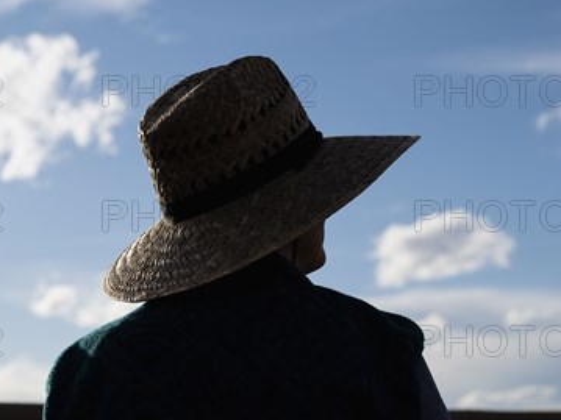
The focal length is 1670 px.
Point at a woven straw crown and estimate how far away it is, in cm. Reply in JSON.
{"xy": [217, 127], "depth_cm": 180.5}
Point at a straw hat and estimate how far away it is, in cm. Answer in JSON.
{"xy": [236, 178], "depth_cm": 179.1}
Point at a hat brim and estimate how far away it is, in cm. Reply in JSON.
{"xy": [252, 220], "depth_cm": 173.3}
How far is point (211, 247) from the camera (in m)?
1.730
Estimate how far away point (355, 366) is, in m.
1.580
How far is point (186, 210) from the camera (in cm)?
182.0
